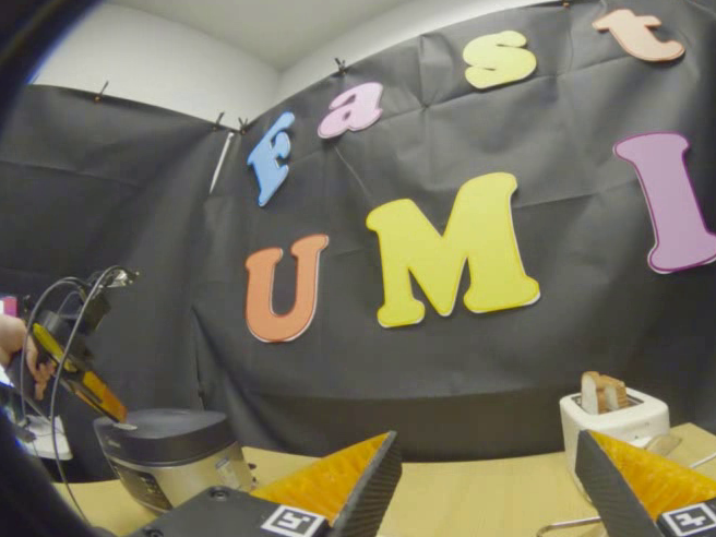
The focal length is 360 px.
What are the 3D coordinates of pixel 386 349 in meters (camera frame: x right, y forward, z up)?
(0.057, 0.744, -0.192)

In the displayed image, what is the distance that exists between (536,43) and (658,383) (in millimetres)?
1011

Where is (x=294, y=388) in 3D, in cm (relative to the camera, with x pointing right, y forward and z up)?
(-18.0, 87.0, -33.0)

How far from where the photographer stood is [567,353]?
1.748 feet

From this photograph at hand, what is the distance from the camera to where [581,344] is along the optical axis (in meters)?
0.52

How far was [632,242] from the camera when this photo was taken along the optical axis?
1.621 ft

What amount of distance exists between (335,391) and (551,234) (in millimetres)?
609

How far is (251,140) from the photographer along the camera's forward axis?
4.414 ft

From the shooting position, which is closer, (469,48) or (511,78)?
(511,78)

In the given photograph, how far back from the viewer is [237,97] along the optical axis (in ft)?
6.65

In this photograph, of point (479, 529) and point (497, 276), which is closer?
point (479, 529)

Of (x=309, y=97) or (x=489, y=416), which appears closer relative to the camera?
(x=489, y=416)

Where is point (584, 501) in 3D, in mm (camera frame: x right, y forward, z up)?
(286, 325, -372)

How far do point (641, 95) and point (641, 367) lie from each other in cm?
67.5

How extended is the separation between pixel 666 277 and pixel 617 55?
26.04 inches

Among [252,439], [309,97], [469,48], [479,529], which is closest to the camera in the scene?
[479,529]

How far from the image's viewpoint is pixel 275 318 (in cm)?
96.0

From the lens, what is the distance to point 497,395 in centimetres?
59.2

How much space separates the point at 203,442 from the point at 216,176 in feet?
4.05

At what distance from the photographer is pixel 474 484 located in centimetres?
49.9

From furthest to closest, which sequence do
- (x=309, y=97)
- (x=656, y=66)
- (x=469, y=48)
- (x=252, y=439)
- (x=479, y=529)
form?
(x=309, y=97)
(x=252, y=439)
(x=469, y=48)
(x=656, y=66)
(x=479, y=529)

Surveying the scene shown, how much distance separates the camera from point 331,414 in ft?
2.63

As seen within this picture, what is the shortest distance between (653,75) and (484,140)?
0.46 meters
